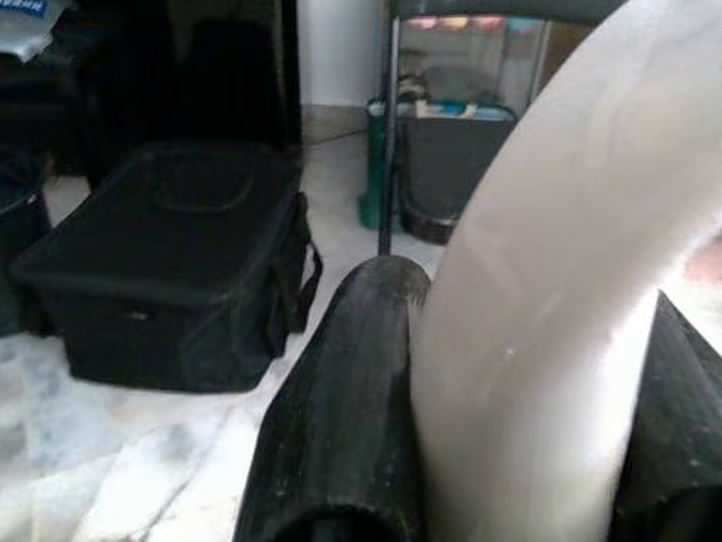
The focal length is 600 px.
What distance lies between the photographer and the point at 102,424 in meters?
0.931

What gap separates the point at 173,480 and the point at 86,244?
37.0cm

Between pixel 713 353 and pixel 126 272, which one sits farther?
pixel 126 272

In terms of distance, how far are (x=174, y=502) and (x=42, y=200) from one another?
54.4 cm

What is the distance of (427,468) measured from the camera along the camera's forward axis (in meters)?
0.061

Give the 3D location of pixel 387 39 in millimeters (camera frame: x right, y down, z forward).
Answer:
(39, -335, 864)

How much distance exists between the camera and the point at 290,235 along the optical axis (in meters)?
1.014

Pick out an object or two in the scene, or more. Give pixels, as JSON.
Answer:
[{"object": "dustpan handle", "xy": [588, 266]}]

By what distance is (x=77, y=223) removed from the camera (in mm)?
960

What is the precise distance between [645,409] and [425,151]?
835 mm

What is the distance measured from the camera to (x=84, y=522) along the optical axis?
0.823m

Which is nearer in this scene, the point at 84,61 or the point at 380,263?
the point at 380,263

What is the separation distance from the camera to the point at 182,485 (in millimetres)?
860

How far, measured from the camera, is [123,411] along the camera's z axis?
3.116 feet

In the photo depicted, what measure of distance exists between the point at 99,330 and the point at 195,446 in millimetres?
222

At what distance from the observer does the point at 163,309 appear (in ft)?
2.817

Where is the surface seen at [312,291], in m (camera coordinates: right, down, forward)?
(-0.090, 0.038, 1.144)
